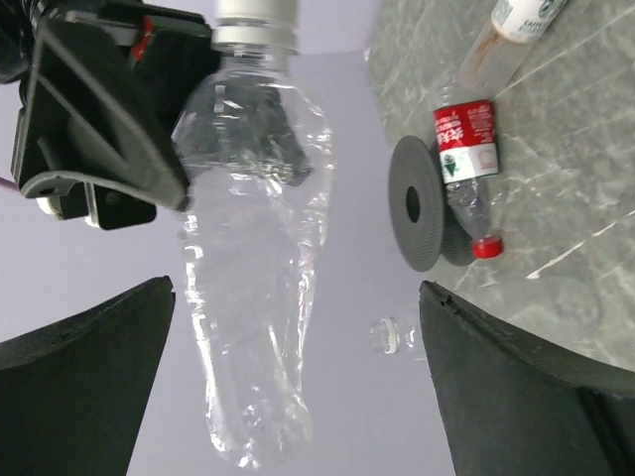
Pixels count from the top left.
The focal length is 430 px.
Q1. If a waterline drawn on the image rose steadily from its bottom edge, which of the red-label bottle near x=466, y=149 or the red cap near x=486, y=246 would it reach first?
A1. the red cap

Q2. Would the right arm have the shorter reach to the black disc, if arms stood at the photo's left and right edges?
A2. yes

Q3. If y grows downward from the top of the photo, does the red cap near x=486, y=246 have a bigger y than the red-label bottle near x=466, y=149?
A3. yes

